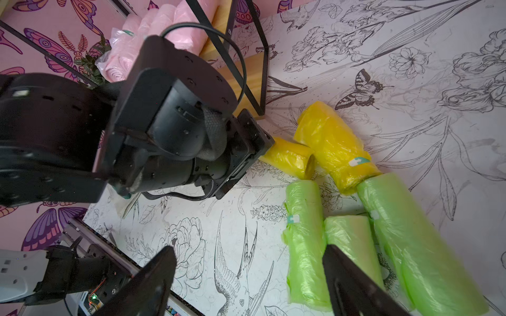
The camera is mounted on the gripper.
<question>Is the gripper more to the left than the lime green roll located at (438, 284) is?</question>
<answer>yes</answer>
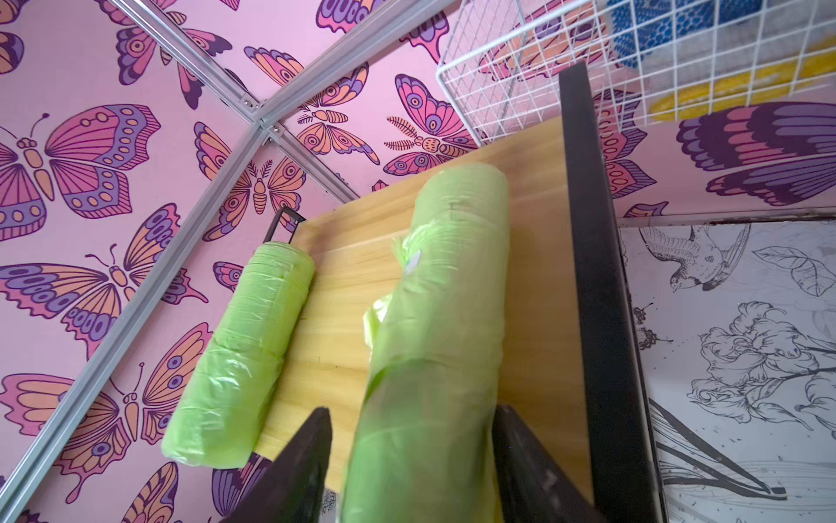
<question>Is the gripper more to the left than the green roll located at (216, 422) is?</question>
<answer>no</answer>
